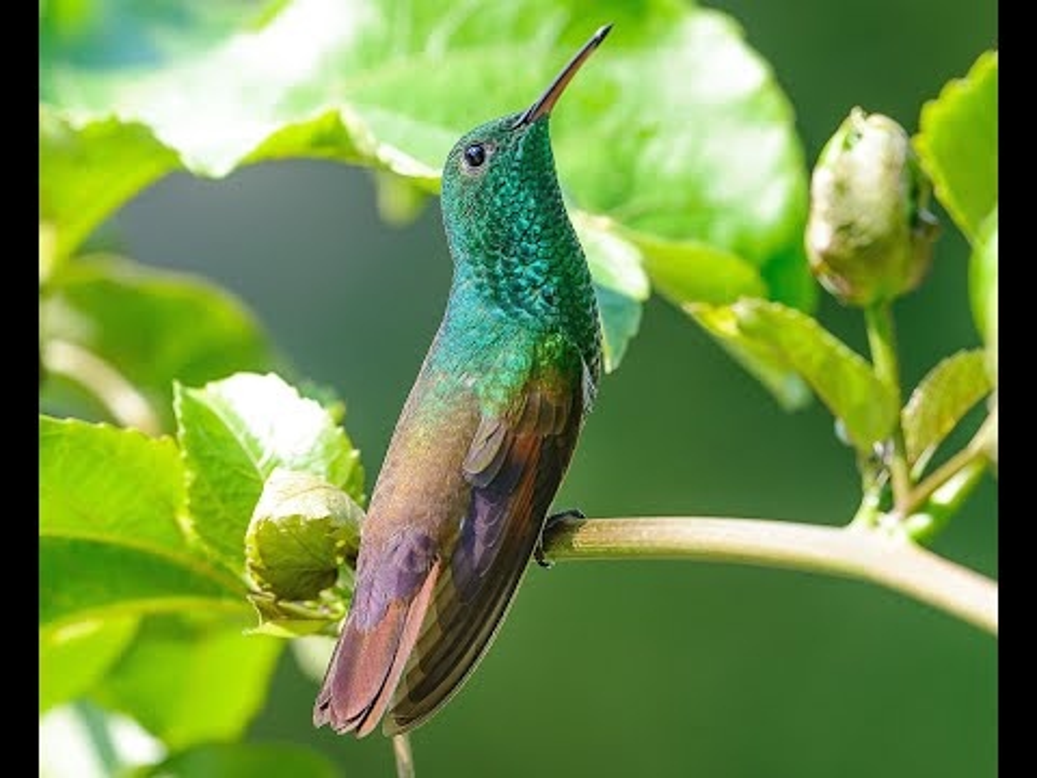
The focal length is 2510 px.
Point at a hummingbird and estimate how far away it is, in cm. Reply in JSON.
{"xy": [476, 433], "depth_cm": 31.6}
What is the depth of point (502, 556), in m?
0.31
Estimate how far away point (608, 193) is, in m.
0.38
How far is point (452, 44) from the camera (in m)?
0.40
